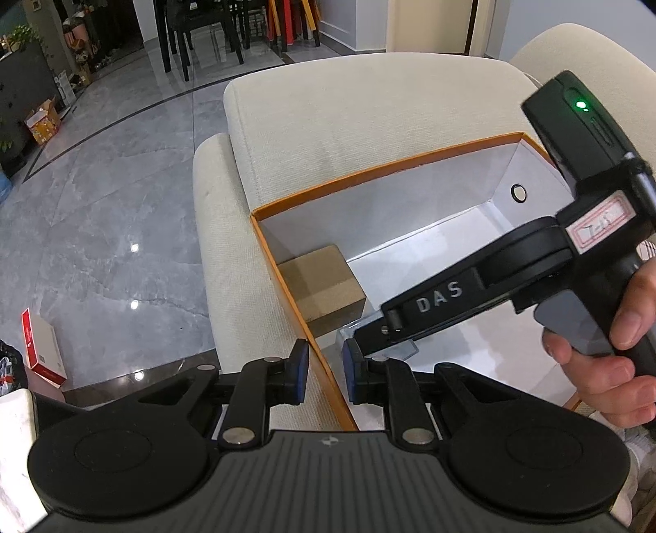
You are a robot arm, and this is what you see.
Estimate the true distance between the spot at pixel column 92, row 288 and the spot at pixel column 292, row 44.
1.955 m.

depth check: the spot at pixel column 92, row 288 vs the spot at pixel column 184, row 115, which is farther
The spot at pixel column 184, row 115.

Which one is deeper in the image, the spot at pixel column 108, row 53 or the spot at pixel column 174, row 274?
The spot at pixel column 108, row 53.

Along the camera's depth axis, how much farther is the spot at pixel column 292, row 44 than the spot at pixel column 276, row 85?
1.383 m.

What's the depth of the spot at pixel column 529, row 49 in this frame?
0.385 m.

What distance separates the spot at pixel column 174, row 274 from the spot at pixel column 529, row 49?
1.059 m.

Roughly how far is the spot at pixel column 108, row 53 from the spot at pixel column 276, row 85 in the actual scene?
5.261 m.

